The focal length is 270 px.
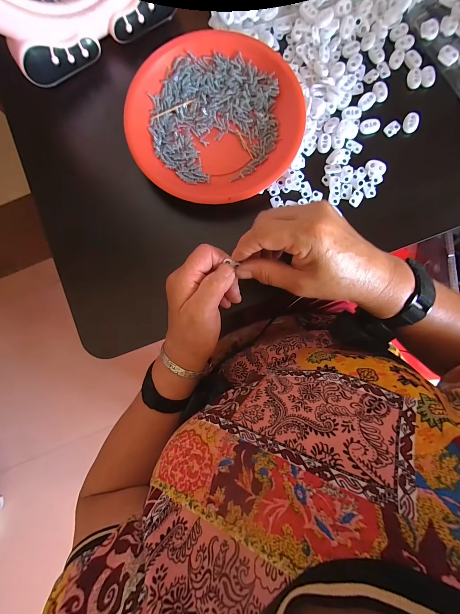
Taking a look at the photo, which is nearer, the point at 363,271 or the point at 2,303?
the point at 363,271

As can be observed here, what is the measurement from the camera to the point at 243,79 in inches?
12.28

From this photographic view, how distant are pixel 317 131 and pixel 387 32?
0.14 metres

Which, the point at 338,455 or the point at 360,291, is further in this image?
the point at 360,291

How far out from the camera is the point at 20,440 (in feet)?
3.59

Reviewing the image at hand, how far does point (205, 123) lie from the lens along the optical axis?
31.7 cm

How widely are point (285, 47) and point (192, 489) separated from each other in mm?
474

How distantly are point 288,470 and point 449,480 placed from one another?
0.09 metres

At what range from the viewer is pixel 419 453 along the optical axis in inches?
6.53

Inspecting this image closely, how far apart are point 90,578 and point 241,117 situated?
1.450 ft

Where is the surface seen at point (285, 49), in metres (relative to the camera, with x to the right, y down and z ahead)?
(0.066, -0.309, 0.323)

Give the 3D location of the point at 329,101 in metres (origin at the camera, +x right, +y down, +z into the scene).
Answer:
(0.115, -0.239, 0.313)

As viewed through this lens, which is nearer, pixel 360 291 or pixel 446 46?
pixel 360 291

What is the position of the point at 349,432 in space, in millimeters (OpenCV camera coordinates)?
(82, 86, 183)

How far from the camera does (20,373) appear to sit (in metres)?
1.16

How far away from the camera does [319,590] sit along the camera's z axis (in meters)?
0.13

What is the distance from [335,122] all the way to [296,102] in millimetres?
51

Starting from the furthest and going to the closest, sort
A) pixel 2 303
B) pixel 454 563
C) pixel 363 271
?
pixel 2 303, pixel 363 271, pixel 454 563

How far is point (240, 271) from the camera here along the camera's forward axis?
0.806 ft

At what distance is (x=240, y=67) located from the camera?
310 mm

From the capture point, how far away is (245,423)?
0.22 meters

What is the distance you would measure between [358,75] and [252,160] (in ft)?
0.53

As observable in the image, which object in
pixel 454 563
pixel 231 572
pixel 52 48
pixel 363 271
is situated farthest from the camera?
pixel 52 48
